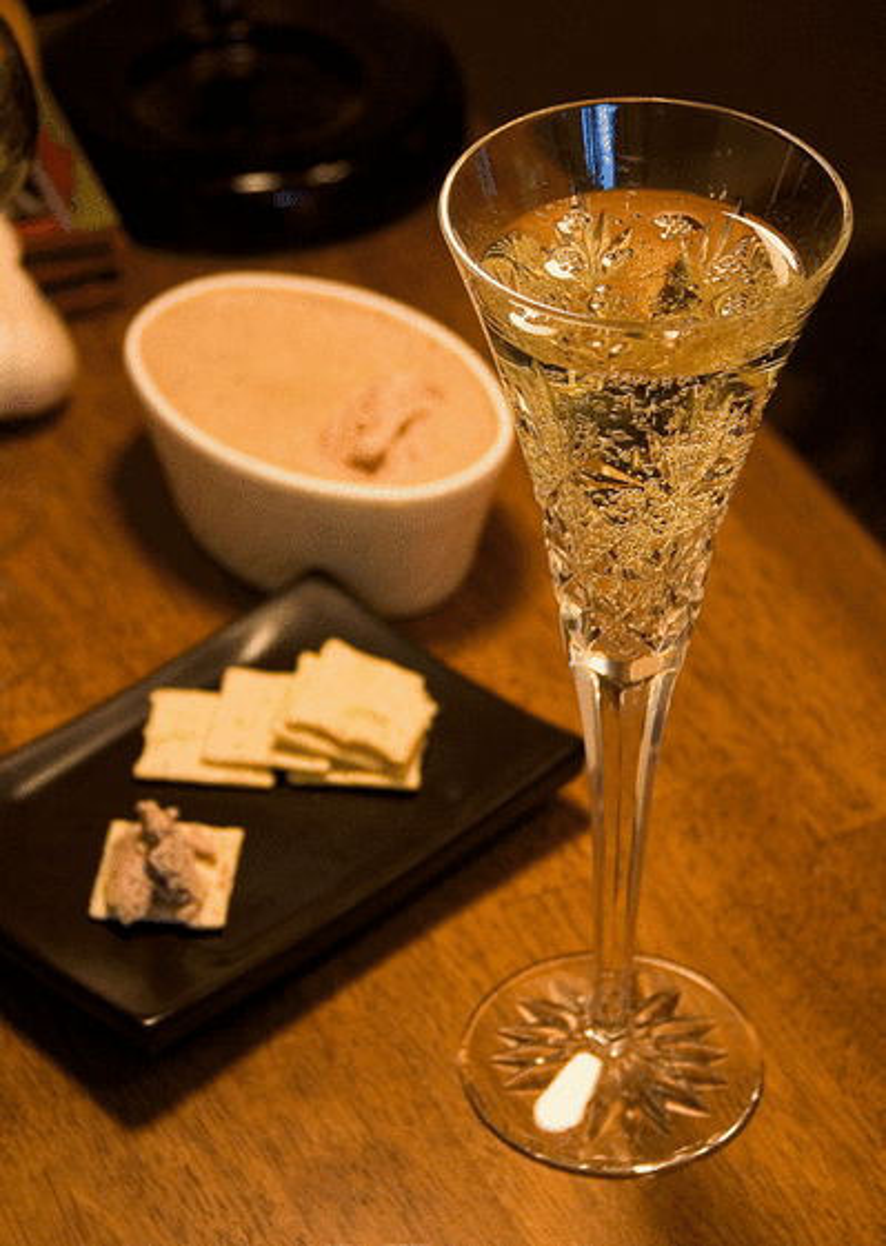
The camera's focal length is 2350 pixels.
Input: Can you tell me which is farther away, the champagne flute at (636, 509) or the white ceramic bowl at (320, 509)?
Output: white ceramic bowl
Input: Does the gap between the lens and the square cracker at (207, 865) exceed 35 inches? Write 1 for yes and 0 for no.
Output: 0
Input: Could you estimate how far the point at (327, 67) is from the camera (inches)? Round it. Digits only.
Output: 35
